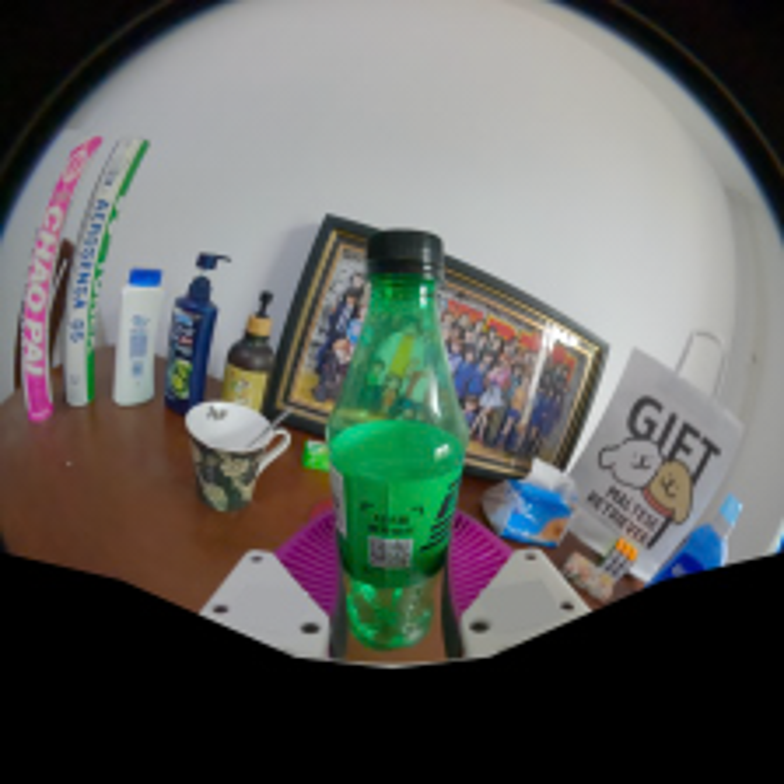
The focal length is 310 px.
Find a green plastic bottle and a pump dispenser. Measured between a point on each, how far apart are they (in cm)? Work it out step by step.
Green plastic bottle: at (397, 428), depth ≈ 8.9 cm
Pump dispenser: at (194, 316), depth ≈ 34.4 cm
Offset in the image plane ≈ 29.3 cm
Depth offset = 34.4 - 8.9 = 25.5 cm
Straight-line distance = sqrt(offset in the image plane^2 + depth offset^2) = sqrt(29.3^2 + 25.5^2) = 38.8 cm
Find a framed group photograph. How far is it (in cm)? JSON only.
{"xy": [526, 376], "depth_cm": 54.2}
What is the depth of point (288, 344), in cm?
46.3
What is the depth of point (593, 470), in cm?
45.6
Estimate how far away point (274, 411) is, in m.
0.477
